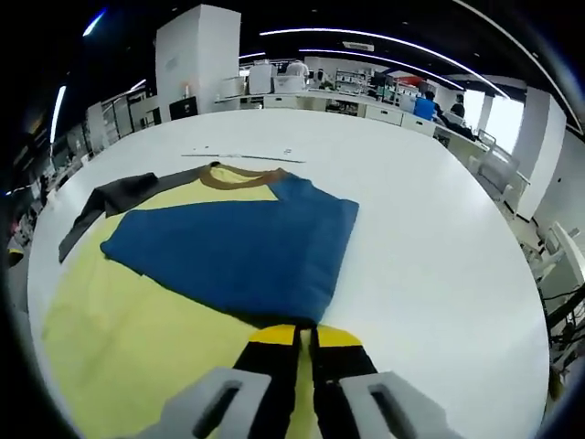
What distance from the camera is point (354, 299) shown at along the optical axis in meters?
0.136

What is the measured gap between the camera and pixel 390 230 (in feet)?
0.631

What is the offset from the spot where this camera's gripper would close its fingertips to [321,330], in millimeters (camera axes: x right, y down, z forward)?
(-1, -3, -31)

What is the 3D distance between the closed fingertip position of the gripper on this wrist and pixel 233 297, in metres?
0.062

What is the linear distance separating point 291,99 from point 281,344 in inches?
90.16

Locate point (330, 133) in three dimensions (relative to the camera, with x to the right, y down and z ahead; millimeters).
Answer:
(74, -263, 450)

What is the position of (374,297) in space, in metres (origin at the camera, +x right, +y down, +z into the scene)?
(0.056, 0.049, 0.137)

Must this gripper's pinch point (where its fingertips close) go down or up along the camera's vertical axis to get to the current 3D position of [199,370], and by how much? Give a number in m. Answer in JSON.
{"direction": "down", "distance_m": 0.034}

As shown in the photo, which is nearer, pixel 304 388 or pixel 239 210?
pixel 304 388

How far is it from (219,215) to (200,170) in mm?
143

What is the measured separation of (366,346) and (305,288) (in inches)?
2.31

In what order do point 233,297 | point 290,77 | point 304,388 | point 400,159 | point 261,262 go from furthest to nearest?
1. point 290,77
2. point 400,159
3. point 261,262
4. point 233,297
5. point 304,388

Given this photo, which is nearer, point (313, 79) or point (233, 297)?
point (233, 297)

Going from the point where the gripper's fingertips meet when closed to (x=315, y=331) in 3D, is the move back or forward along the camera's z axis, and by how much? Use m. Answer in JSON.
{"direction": "back", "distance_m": 0.031}

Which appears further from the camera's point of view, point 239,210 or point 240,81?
point 240,81

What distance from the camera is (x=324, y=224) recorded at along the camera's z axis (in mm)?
179

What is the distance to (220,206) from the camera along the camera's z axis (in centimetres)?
20.4

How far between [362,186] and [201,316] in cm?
24.5

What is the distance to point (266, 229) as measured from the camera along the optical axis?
0.177 m

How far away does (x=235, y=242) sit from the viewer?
16.5 centimetres

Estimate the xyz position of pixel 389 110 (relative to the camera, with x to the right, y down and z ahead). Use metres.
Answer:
(0.924, -1.315, 1.571)

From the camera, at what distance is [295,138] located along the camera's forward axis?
40.3 centimetres

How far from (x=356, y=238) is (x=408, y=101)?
2.697 m

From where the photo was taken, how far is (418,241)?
18.2cm

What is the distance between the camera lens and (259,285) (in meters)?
0.135

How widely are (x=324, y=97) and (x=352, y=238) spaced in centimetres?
218.8

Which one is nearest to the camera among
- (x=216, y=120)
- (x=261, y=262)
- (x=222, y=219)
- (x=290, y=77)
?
(x=261, y=262)
